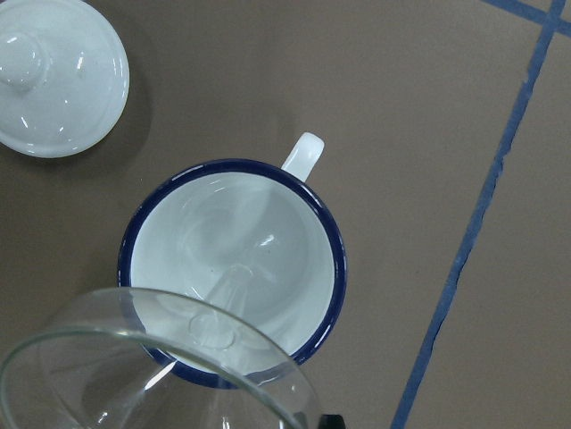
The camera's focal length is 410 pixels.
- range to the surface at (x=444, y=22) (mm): 294
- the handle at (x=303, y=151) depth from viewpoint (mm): 235
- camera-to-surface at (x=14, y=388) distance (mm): 225
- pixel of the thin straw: no thin straw in view
